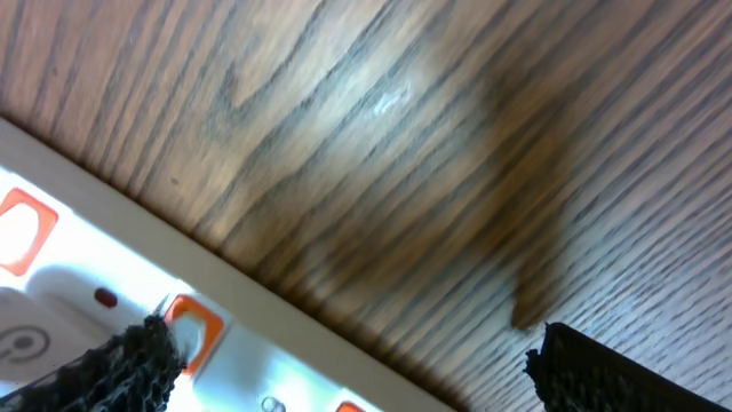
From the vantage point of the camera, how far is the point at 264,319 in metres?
0.106

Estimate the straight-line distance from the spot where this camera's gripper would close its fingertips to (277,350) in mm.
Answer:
24

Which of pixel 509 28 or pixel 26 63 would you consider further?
pixel 26 63

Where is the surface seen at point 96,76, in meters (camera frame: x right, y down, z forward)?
(-0.078, -0.037, 0.108)

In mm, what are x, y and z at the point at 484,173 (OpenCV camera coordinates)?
(31, -8, 95)

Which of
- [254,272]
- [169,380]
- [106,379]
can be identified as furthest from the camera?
[254,272]

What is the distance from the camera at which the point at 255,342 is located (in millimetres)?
101

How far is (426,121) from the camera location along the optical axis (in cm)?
9.4

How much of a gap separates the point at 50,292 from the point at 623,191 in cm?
14.7

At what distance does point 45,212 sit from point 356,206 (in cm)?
8.6

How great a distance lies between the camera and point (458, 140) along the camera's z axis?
94 millimetres

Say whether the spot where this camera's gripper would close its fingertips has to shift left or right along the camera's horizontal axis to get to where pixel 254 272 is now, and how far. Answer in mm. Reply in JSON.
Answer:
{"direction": "left", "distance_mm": 34}

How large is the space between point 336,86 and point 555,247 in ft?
0.233

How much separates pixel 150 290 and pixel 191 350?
0.020 m

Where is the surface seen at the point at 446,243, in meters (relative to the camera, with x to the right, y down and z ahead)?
(0.023, 0.011, 0.103)

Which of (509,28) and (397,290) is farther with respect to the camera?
(397,290)

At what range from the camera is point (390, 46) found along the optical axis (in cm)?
9.0

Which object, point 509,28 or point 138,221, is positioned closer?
point 509,28

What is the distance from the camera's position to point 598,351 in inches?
2.95

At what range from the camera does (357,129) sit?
0.321 ft

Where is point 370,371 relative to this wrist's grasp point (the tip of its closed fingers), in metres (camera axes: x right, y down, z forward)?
(0.002, 0.015, 0.016)

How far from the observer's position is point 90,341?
0.298ft

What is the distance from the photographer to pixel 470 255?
4.04 inches

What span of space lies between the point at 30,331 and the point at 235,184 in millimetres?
58

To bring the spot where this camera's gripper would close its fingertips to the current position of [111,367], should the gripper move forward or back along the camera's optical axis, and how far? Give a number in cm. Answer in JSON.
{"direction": "back", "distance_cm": 2.4}

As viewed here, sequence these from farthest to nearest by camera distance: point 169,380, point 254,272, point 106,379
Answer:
point 254,272
point 169,380
point 106,379

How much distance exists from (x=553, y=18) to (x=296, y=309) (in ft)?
0.339
